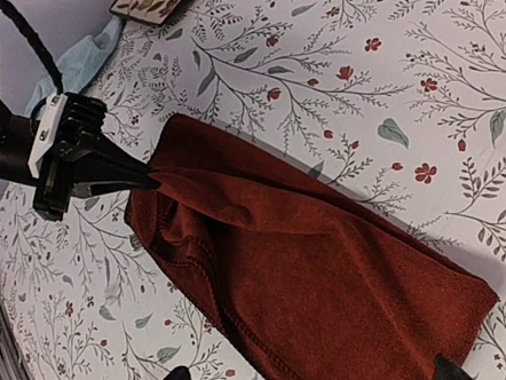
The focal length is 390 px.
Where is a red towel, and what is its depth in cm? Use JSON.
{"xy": [327, 297], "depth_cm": 27.7}
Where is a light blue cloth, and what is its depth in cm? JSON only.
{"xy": [81, 62], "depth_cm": 54.5}
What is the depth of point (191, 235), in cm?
32.5
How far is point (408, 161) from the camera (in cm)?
30.0
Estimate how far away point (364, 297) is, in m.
0.27
